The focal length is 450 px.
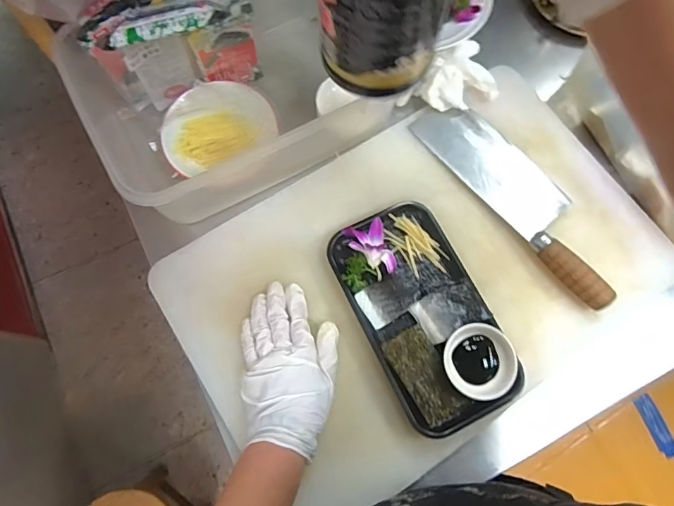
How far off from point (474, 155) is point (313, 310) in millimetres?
275

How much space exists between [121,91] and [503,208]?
18.56 inches

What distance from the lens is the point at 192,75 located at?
527 millimetres

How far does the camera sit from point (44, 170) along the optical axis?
4.307 ft

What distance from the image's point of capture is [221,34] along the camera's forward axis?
1.579 ft

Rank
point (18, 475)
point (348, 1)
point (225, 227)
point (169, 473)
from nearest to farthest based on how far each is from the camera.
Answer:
point (348, 1)
point (225, 227)
point (18, 475)
point (169, 473)

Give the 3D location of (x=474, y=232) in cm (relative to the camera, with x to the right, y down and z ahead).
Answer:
(16.3, -2.5, 52.8)

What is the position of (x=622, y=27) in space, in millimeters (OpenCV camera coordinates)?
(128, -102, 201)

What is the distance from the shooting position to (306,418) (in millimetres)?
420

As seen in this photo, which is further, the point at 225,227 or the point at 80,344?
the point at 80,344

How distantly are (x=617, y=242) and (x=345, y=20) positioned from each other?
40.8 cm

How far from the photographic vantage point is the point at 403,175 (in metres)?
0.549

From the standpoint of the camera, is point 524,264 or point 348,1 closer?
point 348,1

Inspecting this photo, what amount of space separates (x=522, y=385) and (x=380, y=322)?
0.157 metres

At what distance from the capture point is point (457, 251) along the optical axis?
52.1 cm

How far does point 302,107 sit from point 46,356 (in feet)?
3.168

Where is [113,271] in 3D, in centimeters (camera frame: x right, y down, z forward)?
(-63.9, 5.4, 127.4)

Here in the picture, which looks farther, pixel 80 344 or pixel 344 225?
pixel 80 344

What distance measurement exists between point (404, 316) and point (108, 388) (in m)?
1.033

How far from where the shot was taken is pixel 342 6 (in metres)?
0.312

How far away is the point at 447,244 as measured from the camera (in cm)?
49.9

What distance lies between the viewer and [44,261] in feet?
4.107

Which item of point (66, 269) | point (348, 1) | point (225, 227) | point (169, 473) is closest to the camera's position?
point (348, 1)
